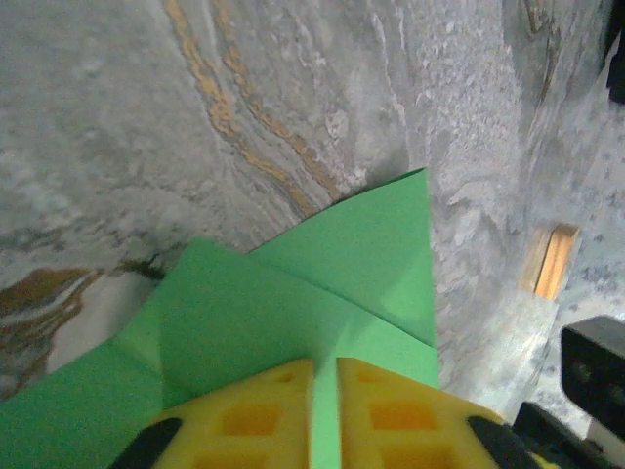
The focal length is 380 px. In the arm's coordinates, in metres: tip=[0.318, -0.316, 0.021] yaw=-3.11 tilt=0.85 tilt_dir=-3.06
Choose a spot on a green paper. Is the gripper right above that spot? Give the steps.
Green paper: pixel (361, 249)
Where the gripper would land: (315, 374)
Error right in the picture ≈ 0.018 m
Error up in the picture ≈ 0.028 m
Picture right, in the arm's axes = (cos(yaw), sin(yaw)) = (cos(-3.11), sin(-3.11)) = (-1.000, -0.032)
Picture up, in the arm's axes = (-sin(yaw), cos(yaw)) = (0.032, -1.000)
Move = error right · picture right + error up · picture up = 0.018 · (-1.000, -0.032) + 0.028 · (0.032, -1.000) = (-0.017, -0.029) m
Target = tip + move = (0.318, -0.316) + (-0.017, -0.029) = (0.301, -0.345) m
Length of the move = √((-0.017)² + (-0.029)²) = 0.034 m
Lined up (within 0.02 m)? 0.034 ≥ 0.02, so no
